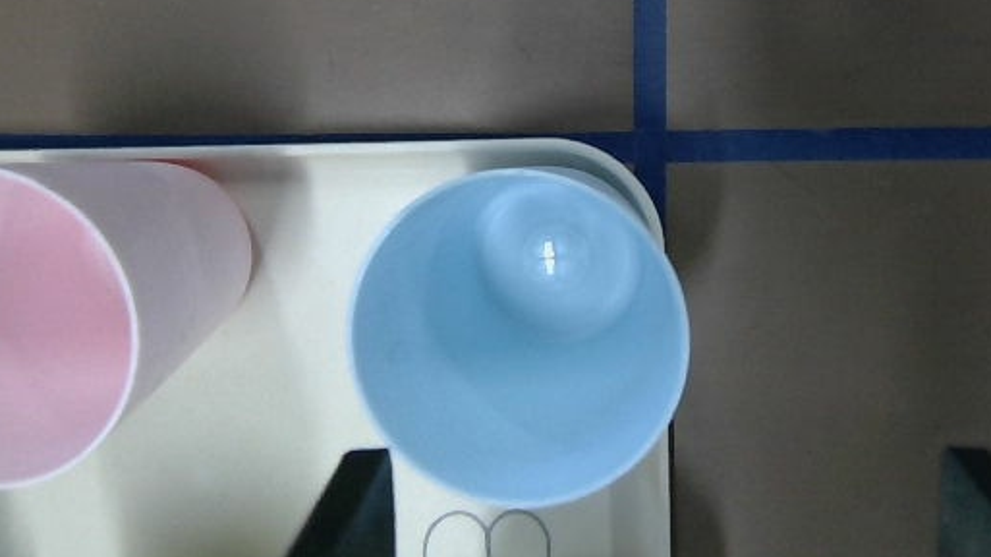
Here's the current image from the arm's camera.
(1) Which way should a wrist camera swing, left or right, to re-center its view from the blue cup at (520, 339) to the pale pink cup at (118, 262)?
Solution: left
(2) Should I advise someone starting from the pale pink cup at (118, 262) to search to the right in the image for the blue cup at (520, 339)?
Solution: yes
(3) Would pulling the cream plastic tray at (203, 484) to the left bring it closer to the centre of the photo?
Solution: no
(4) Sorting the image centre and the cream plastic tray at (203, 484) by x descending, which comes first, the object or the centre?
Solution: the centre
